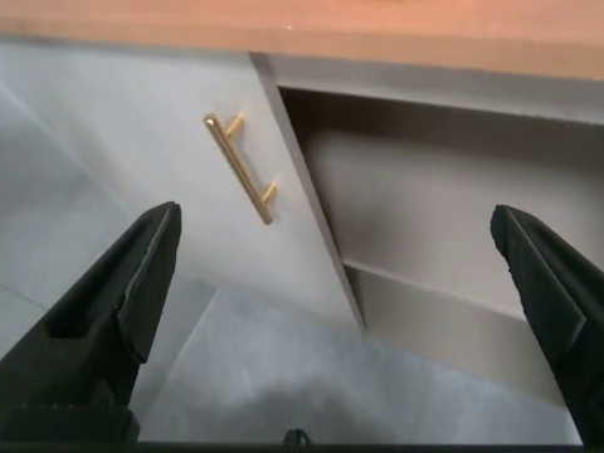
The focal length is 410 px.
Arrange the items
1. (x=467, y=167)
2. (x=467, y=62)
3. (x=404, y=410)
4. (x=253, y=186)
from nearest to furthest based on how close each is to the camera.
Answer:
(x=467, y=62), (x=253, y=186), (x=467, y=167), (x=404, y=410)

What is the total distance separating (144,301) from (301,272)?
0.487 m

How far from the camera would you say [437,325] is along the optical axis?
65.9 centimetres

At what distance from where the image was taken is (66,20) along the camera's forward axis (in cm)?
31.3

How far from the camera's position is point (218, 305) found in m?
1.036

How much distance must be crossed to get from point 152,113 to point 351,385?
0.689m

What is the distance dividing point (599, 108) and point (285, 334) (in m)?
0.849

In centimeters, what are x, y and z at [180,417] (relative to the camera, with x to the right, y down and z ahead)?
(-27.4, 43.1, 92.9)

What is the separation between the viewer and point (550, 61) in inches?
6.08

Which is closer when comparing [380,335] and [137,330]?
[137,330]

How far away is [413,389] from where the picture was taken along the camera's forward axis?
2.696 feet

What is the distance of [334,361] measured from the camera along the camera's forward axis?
894 mm

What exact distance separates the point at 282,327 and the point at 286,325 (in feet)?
0.034

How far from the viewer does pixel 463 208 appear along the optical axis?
0.498m

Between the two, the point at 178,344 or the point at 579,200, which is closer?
the point at 579,200

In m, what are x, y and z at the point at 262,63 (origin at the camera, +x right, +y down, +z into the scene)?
(-0.026, -0.108, 0.273)

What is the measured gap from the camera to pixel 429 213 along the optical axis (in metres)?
0.508

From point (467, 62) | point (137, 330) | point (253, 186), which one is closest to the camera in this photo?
point (137, 330)

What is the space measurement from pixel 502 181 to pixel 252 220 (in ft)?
1.023

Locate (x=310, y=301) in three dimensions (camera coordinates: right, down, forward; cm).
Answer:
(1.4, 12.6, 69.1)

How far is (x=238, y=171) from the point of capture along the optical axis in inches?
14.11

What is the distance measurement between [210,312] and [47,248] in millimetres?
461

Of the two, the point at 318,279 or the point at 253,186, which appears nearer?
the point at 253,186
